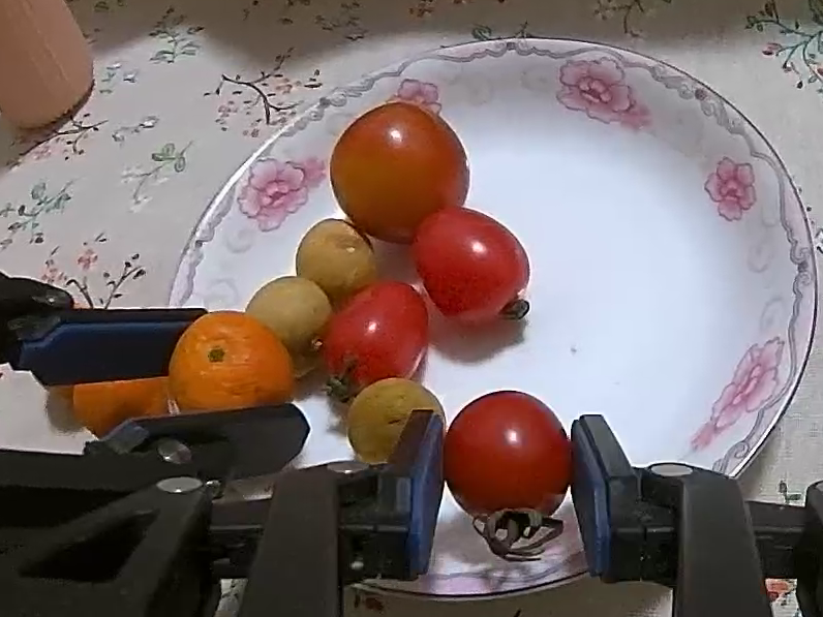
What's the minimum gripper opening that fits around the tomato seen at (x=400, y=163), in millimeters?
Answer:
40
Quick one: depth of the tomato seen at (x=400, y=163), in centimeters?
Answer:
22.0
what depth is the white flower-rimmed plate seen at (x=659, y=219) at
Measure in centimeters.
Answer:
23.1
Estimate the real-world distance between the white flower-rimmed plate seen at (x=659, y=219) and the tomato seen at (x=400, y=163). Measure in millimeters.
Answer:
79
